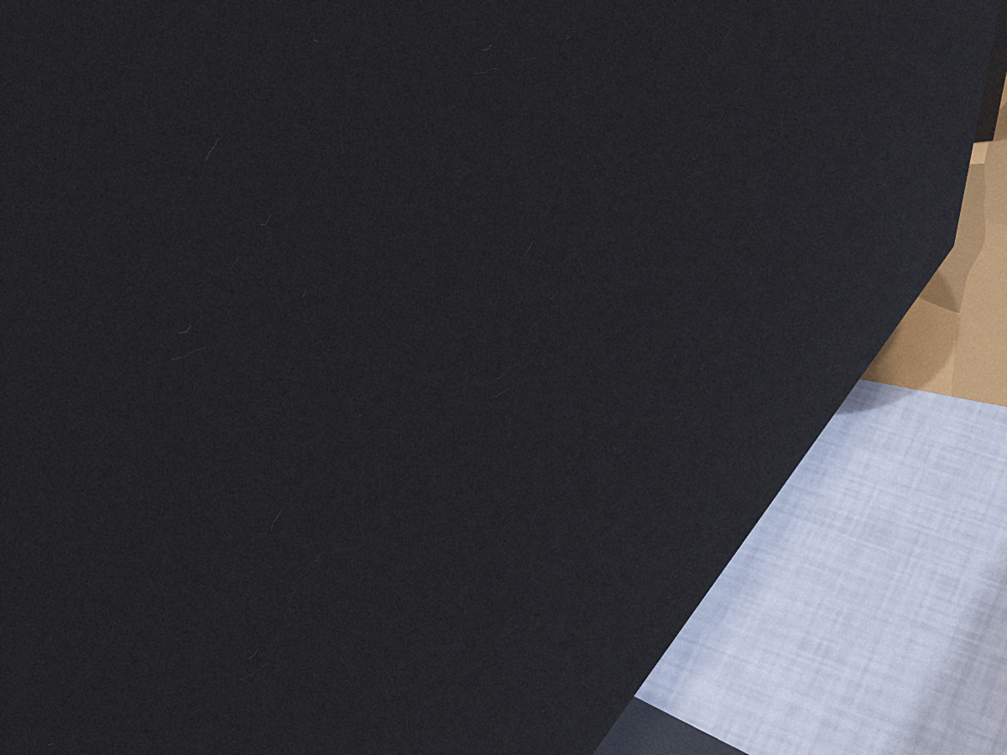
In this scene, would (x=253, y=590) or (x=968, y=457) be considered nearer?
(x=253, y=590)

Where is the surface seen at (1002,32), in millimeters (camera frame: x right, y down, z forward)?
(213, -147, 812)

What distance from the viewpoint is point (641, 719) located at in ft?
2.084

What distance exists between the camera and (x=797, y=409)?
56.3cm

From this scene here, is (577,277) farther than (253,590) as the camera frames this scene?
Yes

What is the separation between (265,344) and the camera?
288 millimetres

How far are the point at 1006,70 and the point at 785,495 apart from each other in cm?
23.9

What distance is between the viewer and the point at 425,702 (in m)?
0.399

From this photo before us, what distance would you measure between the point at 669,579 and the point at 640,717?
0.435ft

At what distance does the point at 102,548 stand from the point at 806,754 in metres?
0.410

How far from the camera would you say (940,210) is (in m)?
0.620

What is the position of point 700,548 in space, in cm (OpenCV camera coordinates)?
(5.5, 4.8, 53.1)

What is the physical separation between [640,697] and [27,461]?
0.431 meters

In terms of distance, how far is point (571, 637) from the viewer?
18.31 inches

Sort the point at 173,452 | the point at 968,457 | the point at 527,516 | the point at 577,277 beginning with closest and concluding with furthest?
the point at 173,452 < the point at 577,277 < the point at 527,516 < the point at 968,457

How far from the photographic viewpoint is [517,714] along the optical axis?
45.2 centimetres

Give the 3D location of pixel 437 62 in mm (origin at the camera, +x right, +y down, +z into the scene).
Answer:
(-10, -50, 300)

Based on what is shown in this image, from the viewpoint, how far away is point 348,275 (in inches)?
11.88

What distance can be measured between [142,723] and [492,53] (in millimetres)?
122

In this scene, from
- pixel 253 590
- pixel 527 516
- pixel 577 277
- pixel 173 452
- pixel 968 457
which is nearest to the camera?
pixel 173 452

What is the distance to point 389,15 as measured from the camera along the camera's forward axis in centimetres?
28.2

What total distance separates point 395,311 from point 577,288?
0.237ft

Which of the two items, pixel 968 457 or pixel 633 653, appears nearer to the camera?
pixel 633 653
